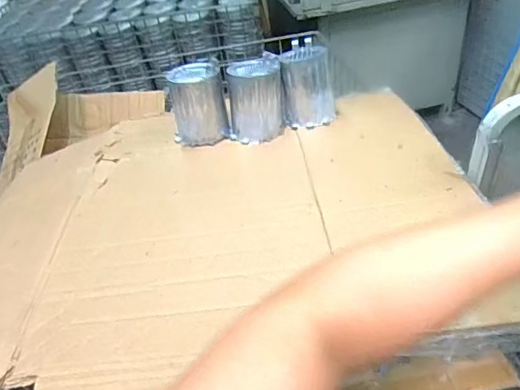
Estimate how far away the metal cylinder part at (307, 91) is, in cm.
74.6
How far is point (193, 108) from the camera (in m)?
0.689
